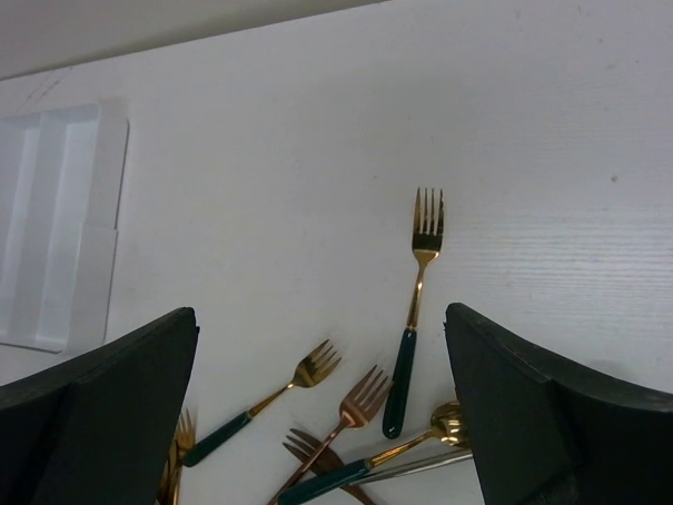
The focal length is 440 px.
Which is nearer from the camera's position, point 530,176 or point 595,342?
point 595,342

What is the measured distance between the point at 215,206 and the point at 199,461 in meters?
0.236

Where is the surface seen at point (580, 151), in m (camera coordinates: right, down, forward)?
(0.174, -0.072, 0.312)

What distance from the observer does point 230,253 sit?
41.5 centimetres

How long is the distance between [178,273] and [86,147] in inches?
8.34

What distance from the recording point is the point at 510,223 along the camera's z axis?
1.062ft

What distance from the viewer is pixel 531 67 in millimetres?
333

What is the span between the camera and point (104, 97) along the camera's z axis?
1.692 feet

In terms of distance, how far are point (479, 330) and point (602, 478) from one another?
5.3 centimetres

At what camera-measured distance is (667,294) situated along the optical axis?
28.1 centimetres

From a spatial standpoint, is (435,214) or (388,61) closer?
(435,214)

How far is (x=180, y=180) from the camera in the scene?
17.79 inches

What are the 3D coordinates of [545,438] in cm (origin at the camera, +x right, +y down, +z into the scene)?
(3.7, 3.3, 7.7)

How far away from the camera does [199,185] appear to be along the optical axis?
44.1 centimetres

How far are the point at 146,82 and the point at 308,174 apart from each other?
24.3cm

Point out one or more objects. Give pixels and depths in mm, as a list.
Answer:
- single gold fork (401, 372): 333 mm

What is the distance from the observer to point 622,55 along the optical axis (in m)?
0.311

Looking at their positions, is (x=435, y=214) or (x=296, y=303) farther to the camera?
(x=296, y=303)
